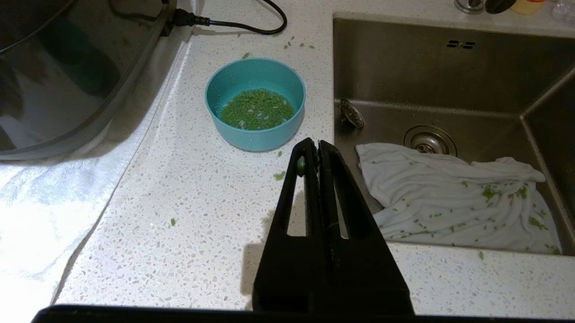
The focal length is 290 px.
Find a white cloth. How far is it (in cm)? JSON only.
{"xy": [56, 191], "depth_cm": 28.5}
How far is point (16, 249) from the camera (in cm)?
26.1
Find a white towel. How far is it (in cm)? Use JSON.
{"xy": [456, 203], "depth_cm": 49.0}
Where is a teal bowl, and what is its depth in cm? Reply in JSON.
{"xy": [250, 73], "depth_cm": 34.0}
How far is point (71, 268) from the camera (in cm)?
25.4
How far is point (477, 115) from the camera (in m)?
0.599
